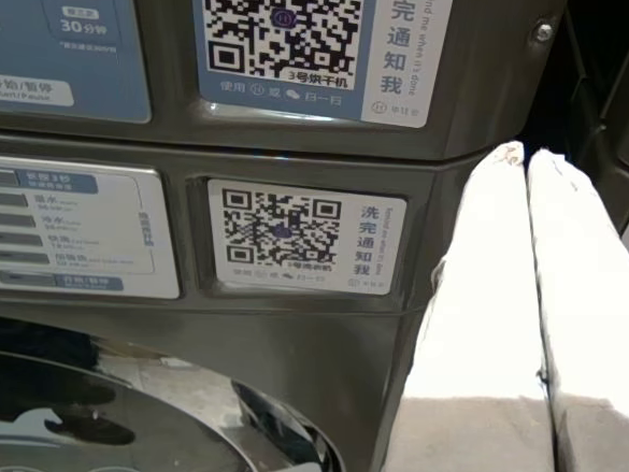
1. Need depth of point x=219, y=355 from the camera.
48.6 centimetres
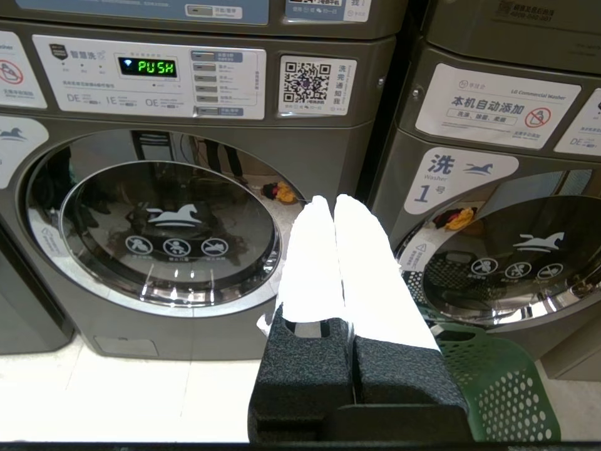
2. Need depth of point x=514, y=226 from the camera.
75.4 centimetres
